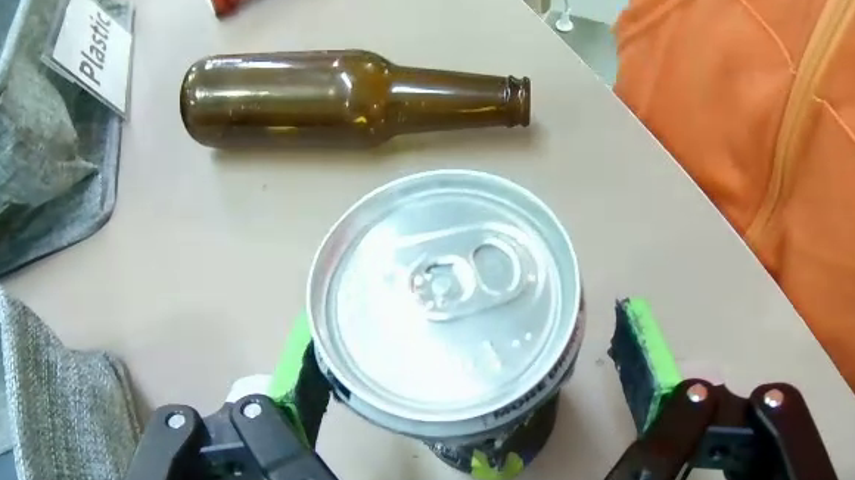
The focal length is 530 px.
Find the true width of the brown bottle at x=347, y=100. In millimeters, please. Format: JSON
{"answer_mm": 51}

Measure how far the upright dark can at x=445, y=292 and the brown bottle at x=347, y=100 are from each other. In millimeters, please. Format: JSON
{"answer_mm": 179}

